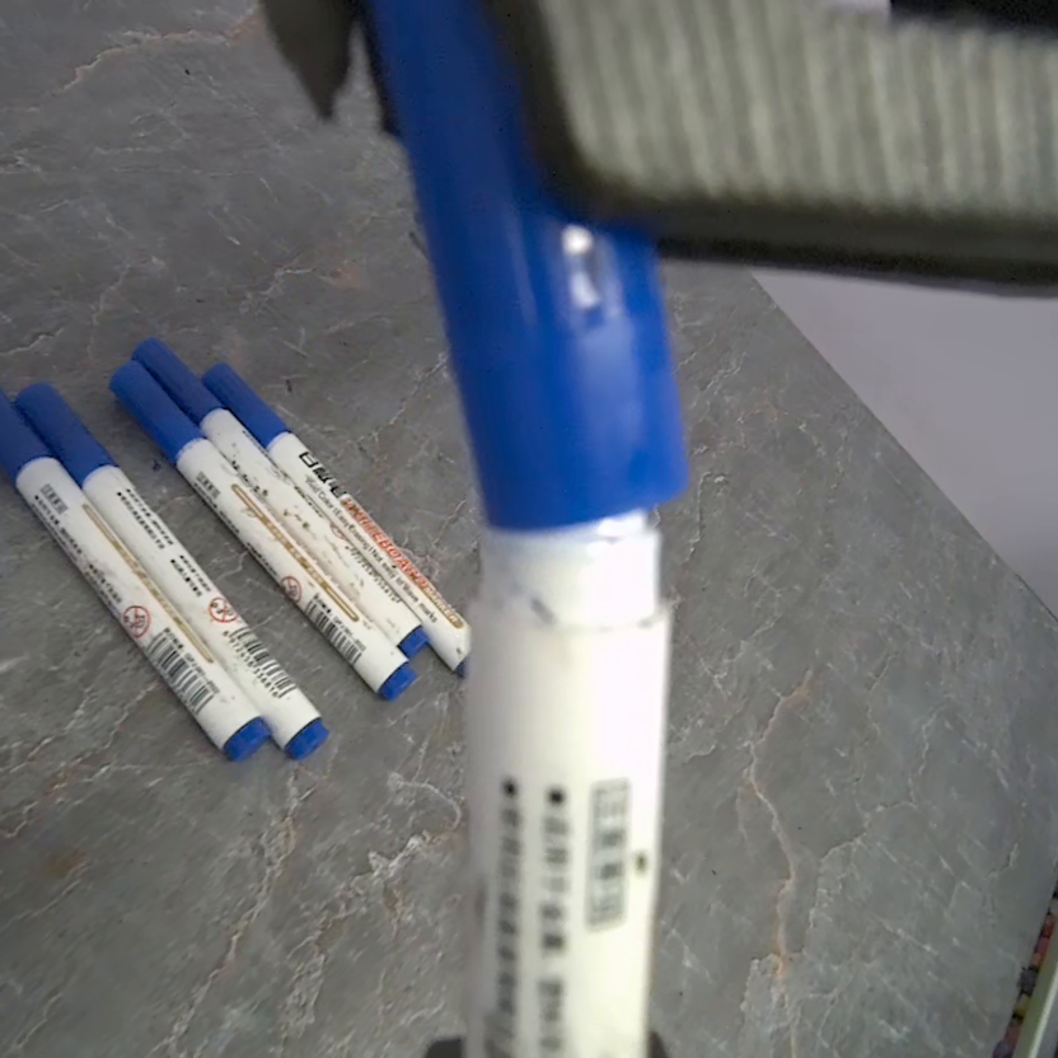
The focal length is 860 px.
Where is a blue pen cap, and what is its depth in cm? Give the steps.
Pixel: (240, 399)
Opposite edges: (210, 369), (277, 438)
Size in the image = sqrt((277 - 210)^2 + (438 - 369)^2) = 96 px
True size: about 3.4 cm
Distance from the camera = focal length * true size / size in the image = 860 * 3.4 / 96 = 30.5 cm
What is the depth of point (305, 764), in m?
0.258
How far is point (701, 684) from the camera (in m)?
0.355
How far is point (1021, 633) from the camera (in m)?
0.505
